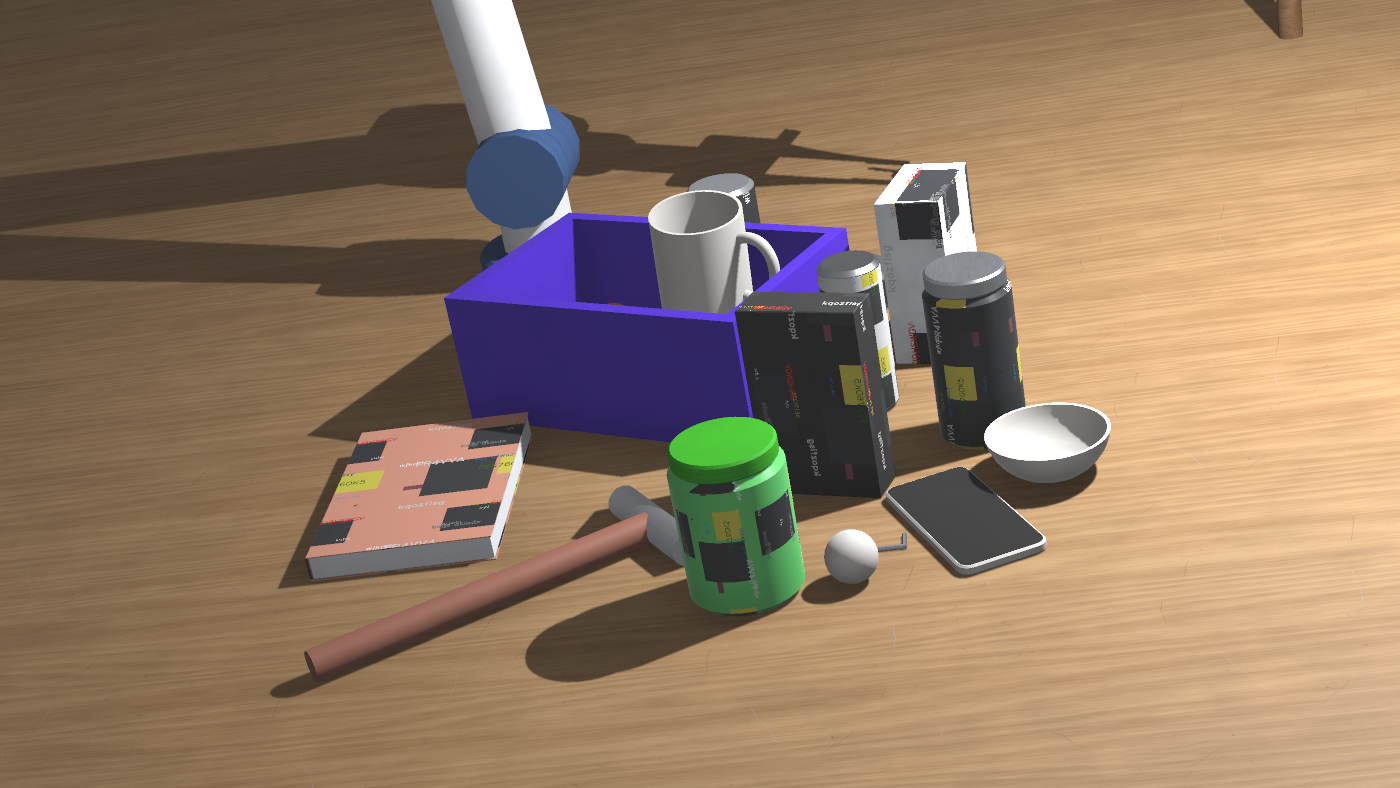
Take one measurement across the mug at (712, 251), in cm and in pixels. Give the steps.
Real size ~ 9.9 cm
Opposite edges: (655, 260), (768, 243)
Size in pixels = sqrt((768 - 655)**2 + (260 - 243)**2) = 114 px
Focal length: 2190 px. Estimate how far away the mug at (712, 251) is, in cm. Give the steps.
Depth = focal length * real size / size in pixels = 2190 * 9.9 / 114 = 190.2 cm
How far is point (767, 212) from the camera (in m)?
2.343
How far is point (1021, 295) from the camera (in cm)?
203.2
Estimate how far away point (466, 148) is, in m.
2.728
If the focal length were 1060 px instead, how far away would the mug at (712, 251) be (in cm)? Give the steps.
Depth = focal length * real size / size in pixels = 1060 * 9.9 / 114 = 92.1 cm
